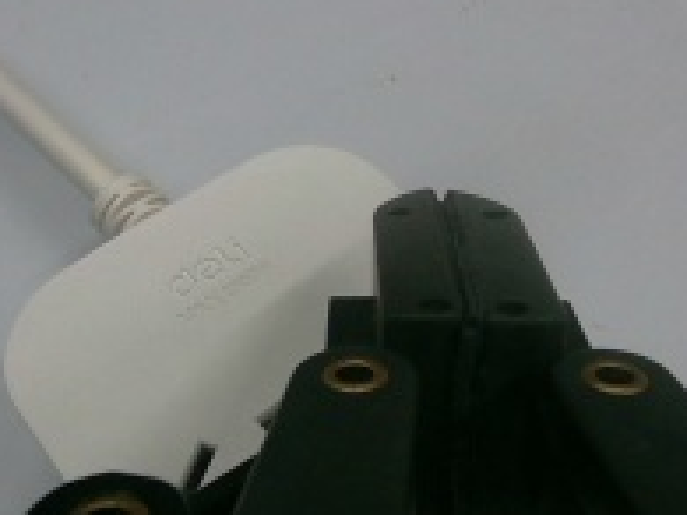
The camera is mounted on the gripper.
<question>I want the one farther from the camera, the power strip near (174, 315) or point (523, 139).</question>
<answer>Point (523, 139) is further.</answer>
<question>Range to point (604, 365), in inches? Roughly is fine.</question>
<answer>It's 3 inches away.</answer>
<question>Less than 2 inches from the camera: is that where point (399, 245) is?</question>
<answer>No</answer>
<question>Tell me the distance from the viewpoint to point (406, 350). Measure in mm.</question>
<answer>Looks like 85 millimetres.</answer>
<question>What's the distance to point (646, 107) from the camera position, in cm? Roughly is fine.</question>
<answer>Its depth is about 19 centimetres.</answer>
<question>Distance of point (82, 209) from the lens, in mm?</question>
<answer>Its depth is about 166 millimetres.</answer>
